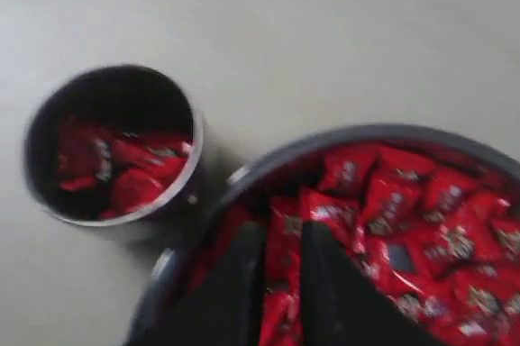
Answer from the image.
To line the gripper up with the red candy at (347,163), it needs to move 32 millimeters right.
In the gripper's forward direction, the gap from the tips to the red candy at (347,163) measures 102 millimeters.
